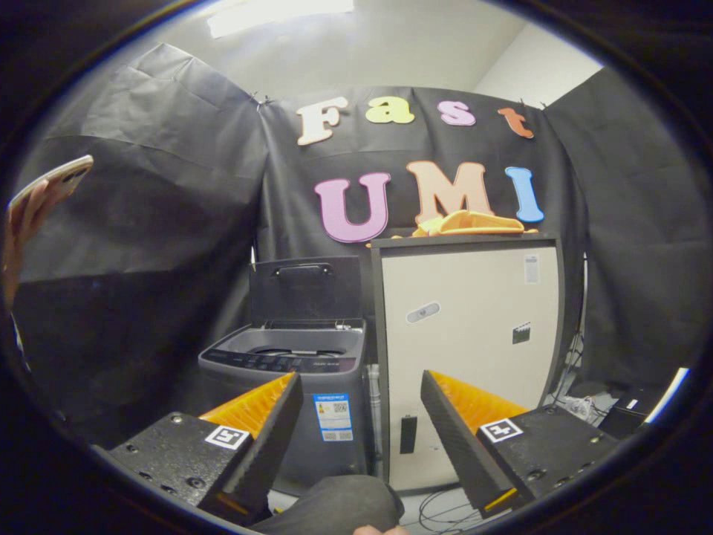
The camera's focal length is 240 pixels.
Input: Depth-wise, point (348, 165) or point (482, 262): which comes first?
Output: Point (482, 262).
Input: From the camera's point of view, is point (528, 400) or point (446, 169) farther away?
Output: Point (446, 169).
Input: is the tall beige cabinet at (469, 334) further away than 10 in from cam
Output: Yes.
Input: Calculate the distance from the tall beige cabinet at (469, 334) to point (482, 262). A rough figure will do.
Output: 6 in.
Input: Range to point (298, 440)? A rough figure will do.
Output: 15 in.
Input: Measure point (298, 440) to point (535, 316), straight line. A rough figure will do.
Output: 22 in.
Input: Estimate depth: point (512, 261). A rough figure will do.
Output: 14 in.
